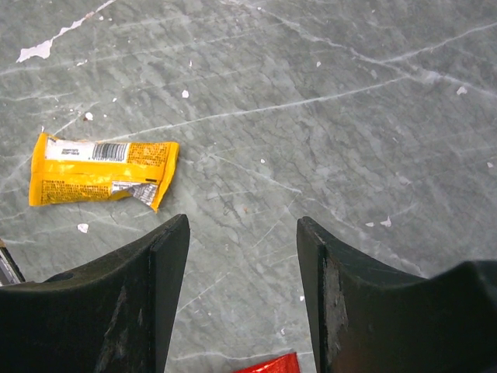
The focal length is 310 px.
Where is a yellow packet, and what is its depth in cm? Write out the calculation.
Location: (71, 171)
Endpoints: (31, 168), (172, 179)
Size in pixels = √((172 − 31)² + (179 − 168)²) = 141 px
Physical size ≈ 12.7 cm
Distance from the camera = focal length × physical size ÷ size in pixels = 310 × 12.7 ÷ 141 = 27.9 cm
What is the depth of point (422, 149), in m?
0.29
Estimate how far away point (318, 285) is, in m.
0.10
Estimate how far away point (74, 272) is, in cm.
7.7
